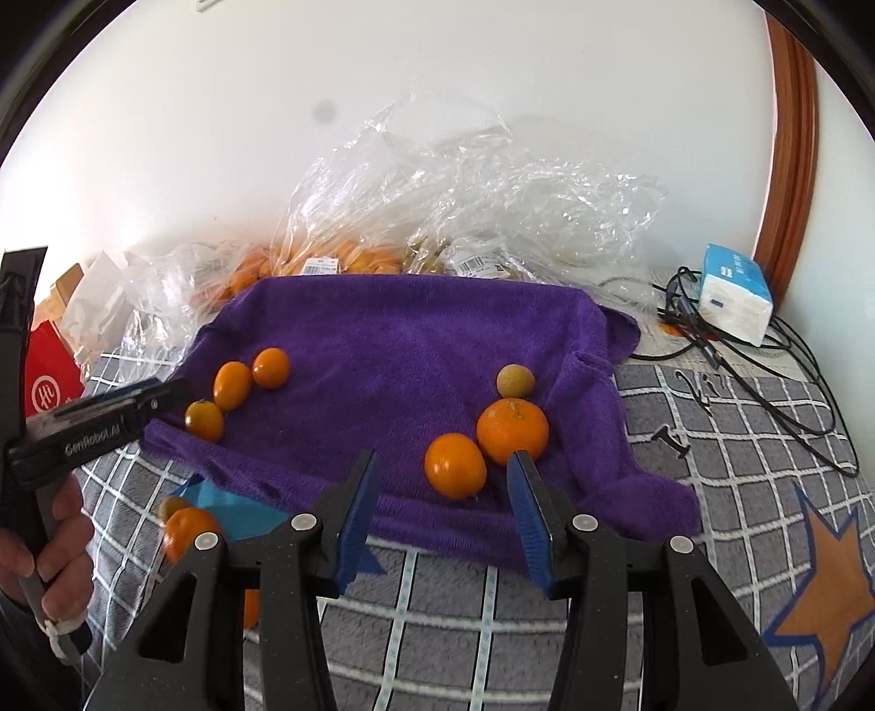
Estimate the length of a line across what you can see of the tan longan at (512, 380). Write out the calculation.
Actual size ≈ 2.6 cm
Edge pixels: (496, 380), (535, 382)
Size in pixels = √((535 − 496)² + (382 − 380)²) = 39 px
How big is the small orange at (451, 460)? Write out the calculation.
Actual size ≈ 3.5 cm
Edge pixels: (441, 435), (467, 497)
Size in pixels = √((467 − 441)² + (497 − 435)²) = 67 px
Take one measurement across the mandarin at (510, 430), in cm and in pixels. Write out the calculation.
Actual size ≈ 4.1 cm
Edge pixels: (475, 438), (548, 423)
Size in pixels = √((548 − 475)² + (438 − 423)²) = 75 px
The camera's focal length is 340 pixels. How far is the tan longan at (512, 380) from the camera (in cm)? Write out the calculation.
Distance from the camera = focal length × actual size ÷ size in pixels = 340 × 2.6 ÷ 39 = 22.7 cm
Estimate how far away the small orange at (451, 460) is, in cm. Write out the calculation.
Distance from the camera = focal length × actual size ÷ size in pixels = 340 × 3.5 ÷ 67 = 17.8 cm
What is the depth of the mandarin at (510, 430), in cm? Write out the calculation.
Distance from the camera = focal length × actual size ÷ size in pixels = 340 × 4.1 ÷ 75 = 18.6 cm
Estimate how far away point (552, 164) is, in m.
0.281
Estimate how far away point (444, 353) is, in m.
0.261
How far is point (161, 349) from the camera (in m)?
0.295
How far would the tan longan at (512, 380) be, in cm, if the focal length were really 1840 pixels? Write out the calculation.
Distance from the camera = focal length × actual size ÷ size in pixels = 1840 × 2.6 ÷ 39 = 122.7 cm
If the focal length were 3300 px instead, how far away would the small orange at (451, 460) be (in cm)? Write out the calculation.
Distance from the camera = focal length × actual size ÷ size in pixels = 3300 × 3.5 ÷ 67 = 172.4 cm
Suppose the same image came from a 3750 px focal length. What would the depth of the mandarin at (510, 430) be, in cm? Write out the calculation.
Distance from the camera = focal length × actual size ÷ size in pixels = 3750 × 4.1 ÷ 75 = 205.0 cm
